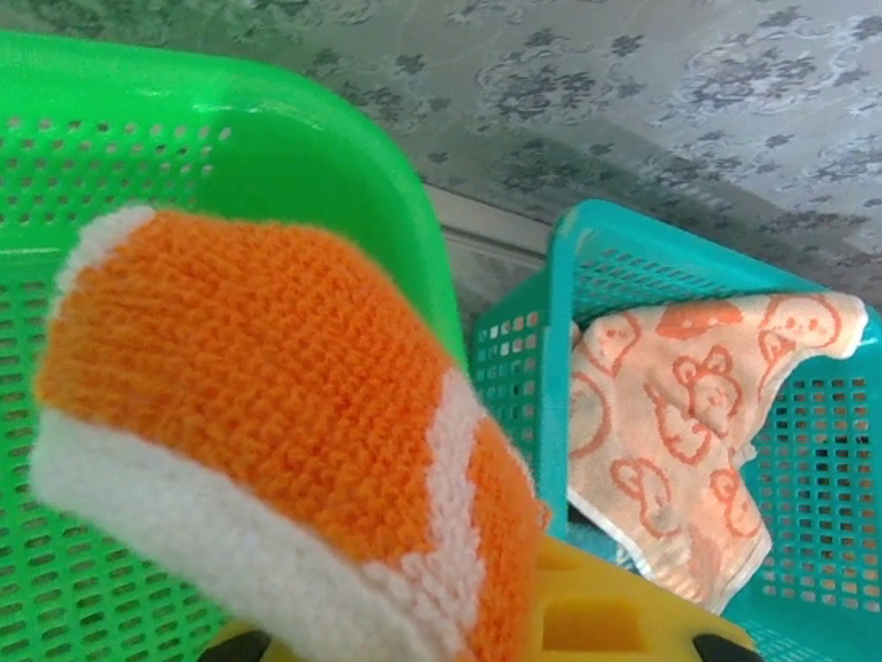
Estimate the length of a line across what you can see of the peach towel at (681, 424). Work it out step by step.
Actual size: about 15.6 cm
Edges: (628, 549), (737, 297)
Size in the image = sqrt((737 - 628)^2 + (549 - 297)^2) = 275 px
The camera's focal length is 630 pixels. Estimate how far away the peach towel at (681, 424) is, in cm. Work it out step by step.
Depth = focal length * actual size / size in the image = 630 * 15.6 / 275 = 35.7 cm
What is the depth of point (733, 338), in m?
0.388
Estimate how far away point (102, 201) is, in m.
0.223
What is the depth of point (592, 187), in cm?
37.5
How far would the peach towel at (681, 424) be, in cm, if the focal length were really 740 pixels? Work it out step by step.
Depth = focal length * actual size / size in the image = 740 * 15.6 / 275 = 42.0 cm
